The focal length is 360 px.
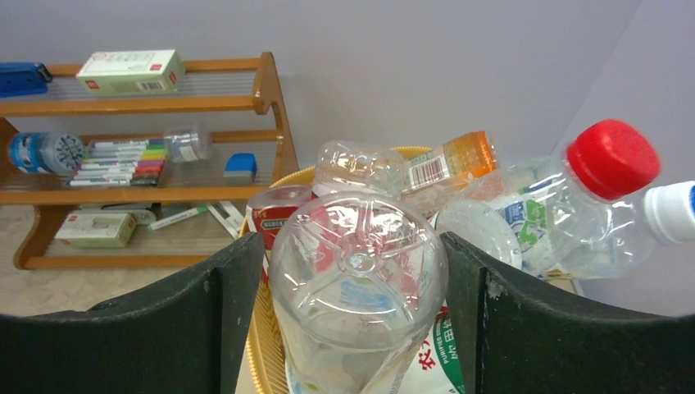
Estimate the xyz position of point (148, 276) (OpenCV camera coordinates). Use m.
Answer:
(-0.365, 0.132, 0.624)

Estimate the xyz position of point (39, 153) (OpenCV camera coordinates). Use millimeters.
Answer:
(-465, -72, 516)

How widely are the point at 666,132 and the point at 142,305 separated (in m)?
0.61

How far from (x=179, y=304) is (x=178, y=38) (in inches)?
22.33

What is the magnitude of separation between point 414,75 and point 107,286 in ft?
2.11

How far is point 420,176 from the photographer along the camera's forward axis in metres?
0.30

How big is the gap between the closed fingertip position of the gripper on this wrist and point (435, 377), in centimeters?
10.0

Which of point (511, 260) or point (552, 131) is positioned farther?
point (552, 131)

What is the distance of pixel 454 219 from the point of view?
0.736 ft

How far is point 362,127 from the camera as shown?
675 mm

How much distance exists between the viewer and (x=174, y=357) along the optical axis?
7.6cm

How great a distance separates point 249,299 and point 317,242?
0.03 metres

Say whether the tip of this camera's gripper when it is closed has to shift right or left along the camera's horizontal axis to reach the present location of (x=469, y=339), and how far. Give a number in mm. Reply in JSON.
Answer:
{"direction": "right", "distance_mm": 38}

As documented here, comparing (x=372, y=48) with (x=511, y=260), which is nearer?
(x=511, y=260)

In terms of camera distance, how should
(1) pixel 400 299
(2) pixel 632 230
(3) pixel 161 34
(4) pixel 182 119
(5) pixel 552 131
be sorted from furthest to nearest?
(5) pixel 552 131 > (4) pixel 182 119 > (3) pixel 161 34 > (2) pixel 632 230 > (1) pixel 400 299

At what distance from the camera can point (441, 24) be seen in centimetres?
51.5

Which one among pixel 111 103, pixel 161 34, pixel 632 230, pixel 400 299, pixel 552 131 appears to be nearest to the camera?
pixel 400 299

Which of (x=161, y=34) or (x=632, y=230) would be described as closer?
(x=632, y=230)

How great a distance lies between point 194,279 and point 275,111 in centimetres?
47.5

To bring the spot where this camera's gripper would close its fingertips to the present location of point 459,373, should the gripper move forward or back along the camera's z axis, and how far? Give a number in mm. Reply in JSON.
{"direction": "forward", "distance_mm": 40}

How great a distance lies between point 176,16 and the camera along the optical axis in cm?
50.0

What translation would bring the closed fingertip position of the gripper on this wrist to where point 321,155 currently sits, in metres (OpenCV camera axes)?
(-0.021, -0.047, 0.092)

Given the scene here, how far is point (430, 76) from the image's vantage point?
0.59 meters

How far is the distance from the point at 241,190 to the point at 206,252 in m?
0.19

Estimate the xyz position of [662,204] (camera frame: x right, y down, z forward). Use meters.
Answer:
(0.159, 0.002, 0.180)

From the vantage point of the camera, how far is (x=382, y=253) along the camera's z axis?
0.419 ft

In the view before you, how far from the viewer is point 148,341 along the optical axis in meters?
0.07
